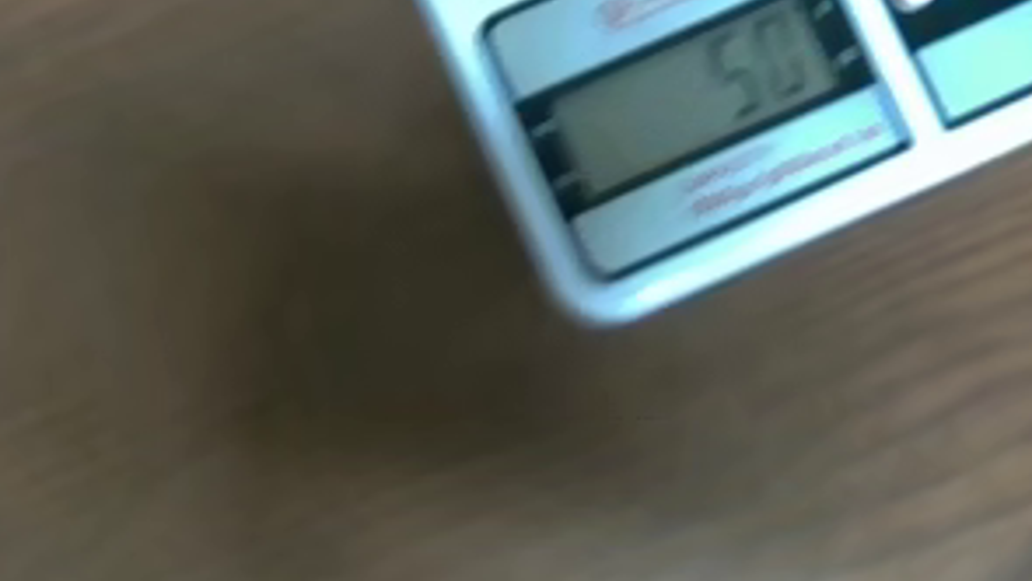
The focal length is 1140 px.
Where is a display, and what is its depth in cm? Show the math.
Position in the image: (725, 82)
Endpoints: (567, 149), (817, 40)
Size in the image = √((817 - 567)² + (149 - 40)²) = 273 px
Actual size ≈ 5.2 cm
Depth = focal length · actual size / size in the image = 1140 · 5.2 / 273 = 21.7 cm
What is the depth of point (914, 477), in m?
0.219
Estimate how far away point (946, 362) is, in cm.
22.2
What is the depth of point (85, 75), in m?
0.236
